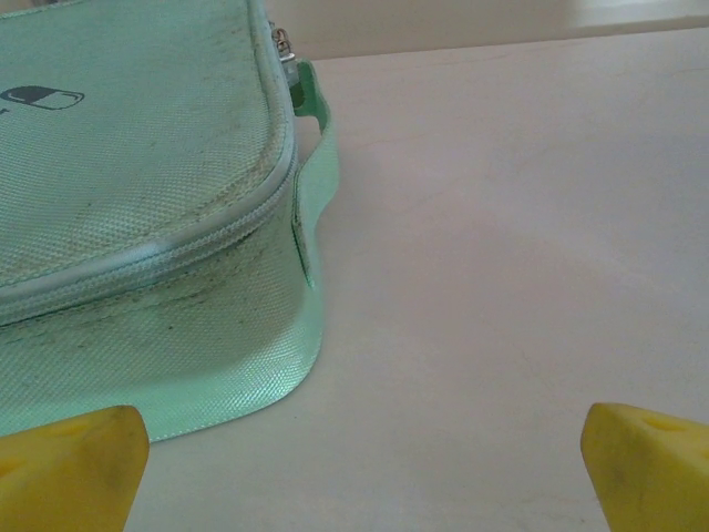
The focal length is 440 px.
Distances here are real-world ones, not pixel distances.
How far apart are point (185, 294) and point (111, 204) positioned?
0.112 ft

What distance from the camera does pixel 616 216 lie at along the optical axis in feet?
0.721

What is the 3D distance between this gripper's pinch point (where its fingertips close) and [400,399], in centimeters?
7.9

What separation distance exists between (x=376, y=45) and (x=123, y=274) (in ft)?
1.189

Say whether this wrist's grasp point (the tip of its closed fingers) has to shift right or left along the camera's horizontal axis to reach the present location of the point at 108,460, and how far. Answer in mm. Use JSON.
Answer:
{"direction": "left", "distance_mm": 48}

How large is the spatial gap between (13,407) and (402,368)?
0.134m

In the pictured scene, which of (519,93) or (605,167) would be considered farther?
(519,93)

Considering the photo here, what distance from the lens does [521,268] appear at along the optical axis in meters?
0.205

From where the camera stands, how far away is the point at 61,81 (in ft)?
0.656

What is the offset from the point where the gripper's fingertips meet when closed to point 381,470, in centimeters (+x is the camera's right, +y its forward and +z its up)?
(0.8, 5.8, -3.7)

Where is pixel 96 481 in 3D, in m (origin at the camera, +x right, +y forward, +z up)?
(-0.047, 0.079, -0.039)

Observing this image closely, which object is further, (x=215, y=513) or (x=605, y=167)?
(x=605, y=167)

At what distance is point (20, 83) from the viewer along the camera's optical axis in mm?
205

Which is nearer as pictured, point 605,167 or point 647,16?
point 605,167

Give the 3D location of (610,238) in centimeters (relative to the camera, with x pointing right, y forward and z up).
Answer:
(12.4, 21.0, 1.3)

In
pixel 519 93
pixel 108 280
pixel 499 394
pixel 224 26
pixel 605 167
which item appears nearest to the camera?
pixel 108 280

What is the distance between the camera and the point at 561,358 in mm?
172

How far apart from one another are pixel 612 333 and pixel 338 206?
149 millimetres

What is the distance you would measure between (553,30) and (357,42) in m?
0.175

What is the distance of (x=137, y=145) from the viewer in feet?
0.496

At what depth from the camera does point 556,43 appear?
35.9cm

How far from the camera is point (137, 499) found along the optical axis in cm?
15.4

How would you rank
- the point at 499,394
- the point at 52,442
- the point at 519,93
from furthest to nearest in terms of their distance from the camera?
1. the point at 519,93
2. the point at 499,394
3. the point at 52,442

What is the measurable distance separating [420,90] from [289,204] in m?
0.226

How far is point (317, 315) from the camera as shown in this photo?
191 mm

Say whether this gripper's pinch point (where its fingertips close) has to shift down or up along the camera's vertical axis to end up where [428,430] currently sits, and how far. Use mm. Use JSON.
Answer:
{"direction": "down", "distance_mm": 26}

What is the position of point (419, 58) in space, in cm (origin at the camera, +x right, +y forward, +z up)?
(5.5, 37.0, 17.7)
